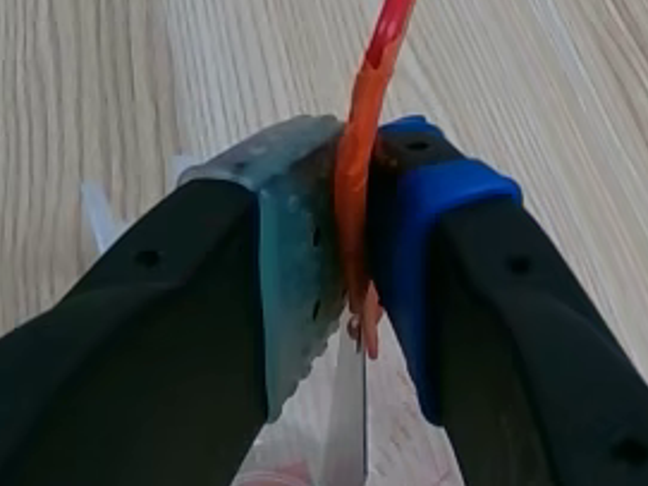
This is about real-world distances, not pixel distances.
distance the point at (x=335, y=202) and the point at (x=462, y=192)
I get 24 mm.
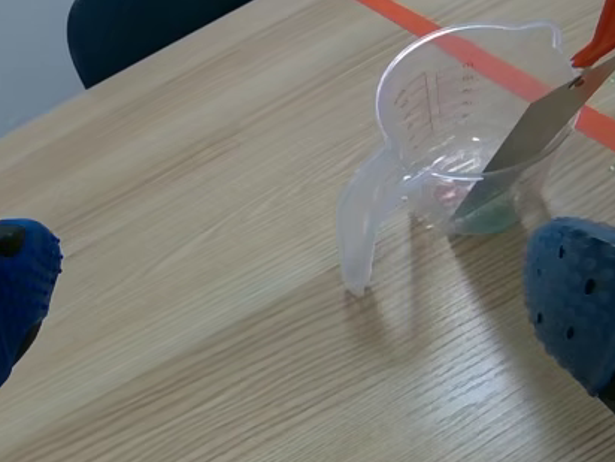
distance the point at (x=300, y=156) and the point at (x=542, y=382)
I get 231 mm.
